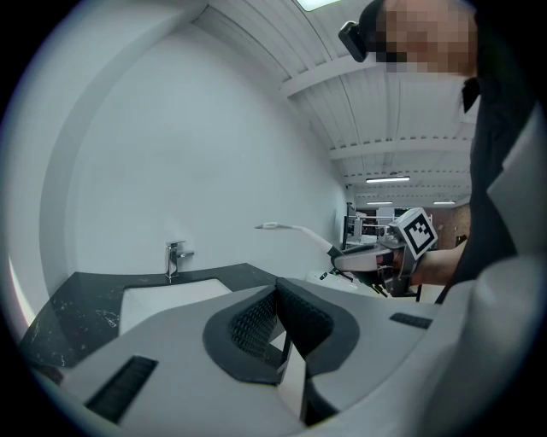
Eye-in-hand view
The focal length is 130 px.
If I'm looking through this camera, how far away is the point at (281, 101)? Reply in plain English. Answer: 1.38 m, roughly.
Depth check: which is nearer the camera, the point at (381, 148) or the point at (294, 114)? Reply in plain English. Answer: That would be the point at (294, 114).
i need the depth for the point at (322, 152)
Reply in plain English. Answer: I'd estimate 2.51 m.
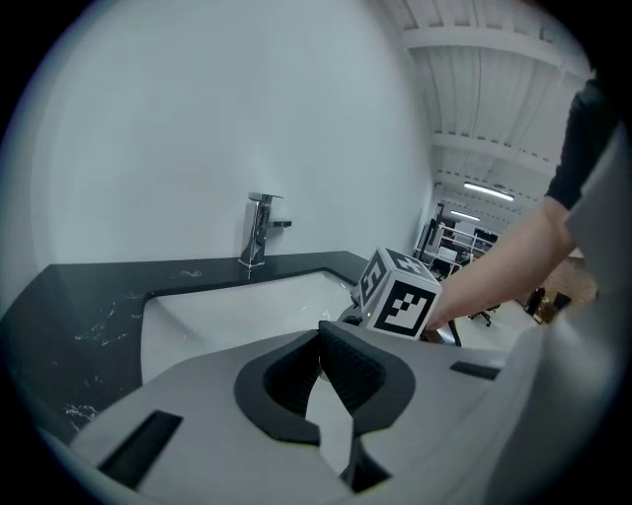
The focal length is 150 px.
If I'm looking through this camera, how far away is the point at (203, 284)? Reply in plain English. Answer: 0.23 m, roughly.
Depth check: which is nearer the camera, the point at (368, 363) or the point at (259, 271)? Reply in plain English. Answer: That would be the point at (368, 363).
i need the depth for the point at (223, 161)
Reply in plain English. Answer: I'd estimate 0.26 m.
